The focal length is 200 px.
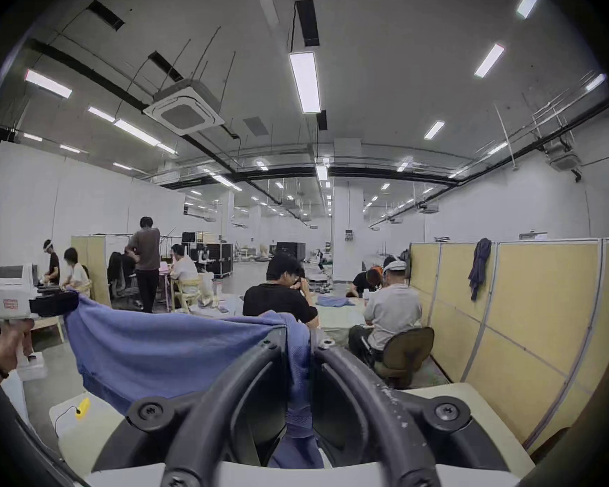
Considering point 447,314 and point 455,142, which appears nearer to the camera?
point 447,314

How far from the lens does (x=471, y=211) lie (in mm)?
5651

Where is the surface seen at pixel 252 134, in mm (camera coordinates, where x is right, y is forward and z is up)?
(-1838, 6191, 3899)

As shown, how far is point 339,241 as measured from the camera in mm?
6542

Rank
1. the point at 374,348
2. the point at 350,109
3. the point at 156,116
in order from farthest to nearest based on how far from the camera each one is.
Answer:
the point at 350,109, the point at 156,116, the point at 374,348

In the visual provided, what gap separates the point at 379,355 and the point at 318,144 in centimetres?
661.7

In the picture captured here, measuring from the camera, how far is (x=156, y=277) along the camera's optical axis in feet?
7.839

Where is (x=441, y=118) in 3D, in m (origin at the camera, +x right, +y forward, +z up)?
(4.182, 4.261, 3.824)

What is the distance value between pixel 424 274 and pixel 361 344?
59.56 inches

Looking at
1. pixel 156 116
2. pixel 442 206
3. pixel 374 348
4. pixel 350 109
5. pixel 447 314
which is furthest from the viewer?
pixel 442 206

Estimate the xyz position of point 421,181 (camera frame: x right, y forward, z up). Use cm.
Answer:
(395.4, 570.0, 211.4)

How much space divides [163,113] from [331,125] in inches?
203.48

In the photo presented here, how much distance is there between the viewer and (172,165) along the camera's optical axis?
7.250m

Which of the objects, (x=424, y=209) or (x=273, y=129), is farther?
(x=424, y=209)

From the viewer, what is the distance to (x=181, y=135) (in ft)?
10.028

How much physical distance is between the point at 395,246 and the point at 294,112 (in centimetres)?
623.1

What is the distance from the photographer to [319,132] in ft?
20.596

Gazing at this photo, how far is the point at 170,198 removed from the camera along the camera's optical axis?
547.8 centimetres

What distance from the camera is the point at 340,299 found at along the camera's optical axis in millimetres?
2891

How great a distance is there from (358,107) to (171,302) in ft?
21.788

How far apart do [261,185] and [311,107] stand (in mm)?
6023

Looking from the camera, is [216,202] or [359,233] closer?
[359,233]

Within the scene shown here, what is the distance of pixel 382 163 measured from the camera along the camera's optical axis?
6352 millimetres
